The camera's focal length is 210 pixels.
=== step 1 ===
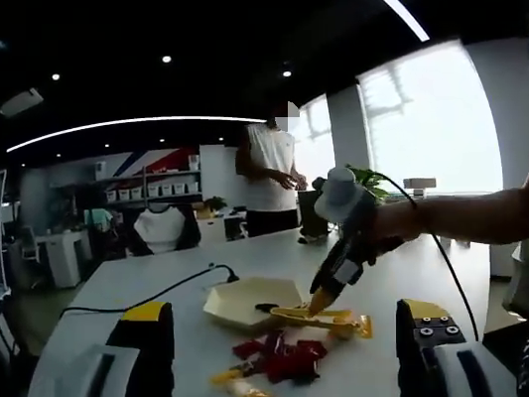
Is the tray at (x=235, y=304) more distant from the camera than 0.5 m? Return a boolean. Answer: False
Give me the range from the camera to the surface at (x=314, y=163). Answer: ~3.47 m.
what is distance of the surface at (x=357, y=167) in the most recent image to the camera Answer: ~2.63 m.
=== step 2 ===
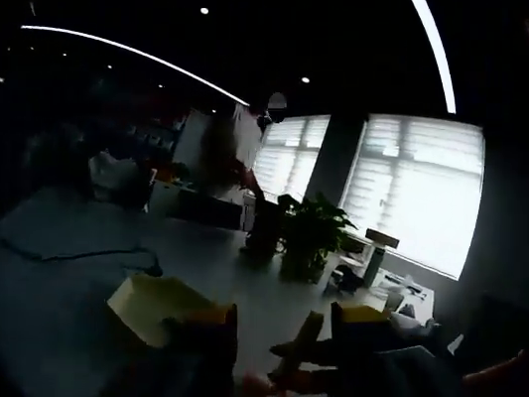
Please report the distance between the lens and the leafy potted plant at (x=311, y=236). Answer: ~0.85 m.
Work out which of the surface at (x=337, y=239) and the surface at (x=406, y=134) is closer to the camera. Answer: The surface at (x=337, y=239).
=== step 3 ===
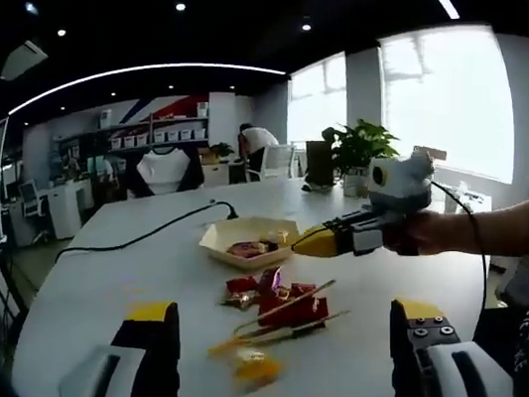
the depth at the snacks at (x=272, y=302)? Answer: ~0.24 m.
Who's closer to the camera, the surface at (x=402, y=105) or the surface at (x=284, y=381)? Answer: The surface at (x=284, y=381).
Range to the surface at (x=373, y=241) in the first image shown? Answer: ~0.24 m.
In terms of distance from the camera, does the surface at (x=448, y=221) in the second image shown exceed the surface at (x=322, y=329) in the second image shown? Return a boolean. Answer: True
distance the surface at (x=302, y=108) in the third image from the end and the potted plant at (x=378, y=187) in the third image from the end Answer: ~3.12 m.
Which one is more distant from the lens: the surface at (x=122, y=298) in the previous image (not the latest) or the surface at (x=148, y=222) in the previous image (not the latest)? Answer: The surface at (x=148, y=222) in the previous image (not the latest).
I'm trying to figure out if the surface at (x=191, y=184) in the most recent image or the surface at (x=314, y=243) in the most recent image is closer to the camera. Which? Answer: The surface at (x=314, y=243) in the most recent image.
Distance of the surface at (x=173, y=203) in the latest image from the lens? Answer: ~0.79 m.
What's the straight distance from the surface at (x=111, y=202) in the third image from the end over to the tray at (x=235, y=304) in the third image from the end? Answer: ~4.97 m.
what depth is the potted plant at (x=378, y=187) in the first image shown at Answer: ~0.94 m.
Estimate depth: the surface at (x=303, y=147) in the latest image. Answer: ~3.85 m.
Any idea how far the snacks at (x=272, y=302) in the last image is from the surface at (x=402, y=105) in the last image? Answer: ~2.70 m.
